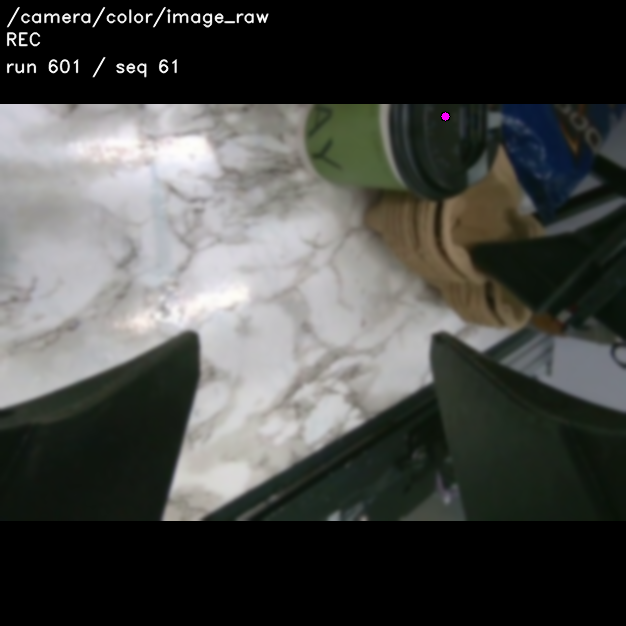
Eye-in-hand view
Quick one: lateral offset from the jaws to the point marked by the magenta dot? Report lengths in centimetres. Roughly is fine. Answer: 7 centimeters right
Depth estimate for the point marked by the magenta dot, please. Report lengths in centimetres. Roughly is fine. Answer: 23 centimeters
